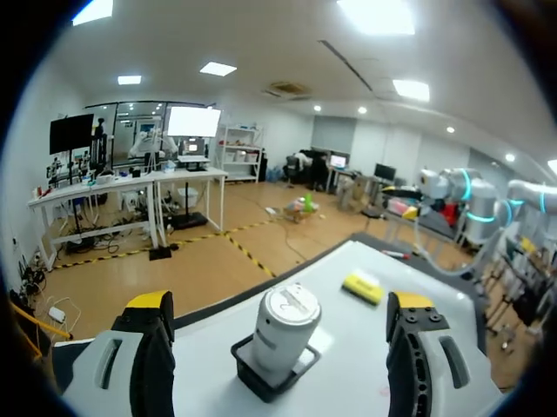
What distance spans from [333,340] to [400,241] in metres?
2.98

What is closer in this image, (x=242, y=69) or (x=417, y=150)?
(x=242, y=69)

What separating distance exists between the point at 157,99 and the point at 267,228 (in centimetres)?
496.9

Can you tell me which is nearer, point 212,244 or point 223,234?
point 212,244

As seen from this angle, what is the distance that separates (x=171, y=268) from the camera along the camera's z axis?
1.39m

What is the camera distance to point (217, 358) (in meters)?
0.21

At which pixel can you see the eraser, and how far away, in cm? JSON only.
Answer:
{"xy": [363, 287], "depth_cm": 39.5}

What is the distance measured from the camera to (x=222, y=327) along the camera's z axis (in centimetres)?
27.6

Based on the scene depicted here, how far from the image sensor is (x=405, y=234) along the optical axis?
9.770 ft

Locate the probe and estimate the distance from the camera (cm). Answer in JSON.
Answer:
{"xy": [285, 334], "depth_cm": 10.7}

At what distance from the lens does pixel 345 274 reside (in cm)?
48.3

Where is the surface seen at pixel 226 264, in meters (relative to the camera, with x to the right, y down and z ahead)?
(-0.526, 0.468, 1.636)

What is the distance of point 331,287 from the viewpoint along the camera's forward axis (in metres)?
0.42

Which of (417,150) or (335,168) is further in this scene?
(335,168)

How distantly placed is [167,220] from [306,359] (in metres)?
2.51

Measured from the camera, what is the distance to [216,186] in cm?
410.5

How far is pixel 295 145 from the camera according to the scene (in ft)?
19.05

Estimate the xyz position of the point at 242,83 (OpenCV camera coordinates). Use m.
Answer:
(-0.951, -3.097, 3.470)

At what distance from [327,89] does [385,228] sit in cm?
316.1
